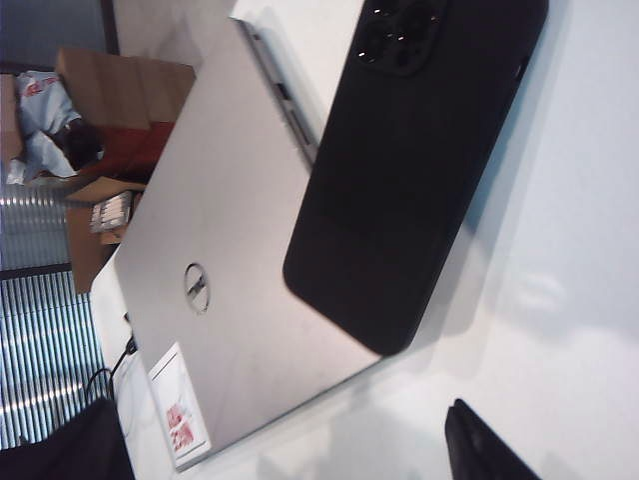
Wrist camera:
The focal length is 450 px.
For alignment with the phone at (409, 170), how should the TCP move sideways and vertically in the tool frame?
Move the gripper 4.3 cm right and 0.3 cm up.
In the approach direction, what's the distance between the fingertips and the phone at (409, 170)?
About 12.3 cm, forward only.
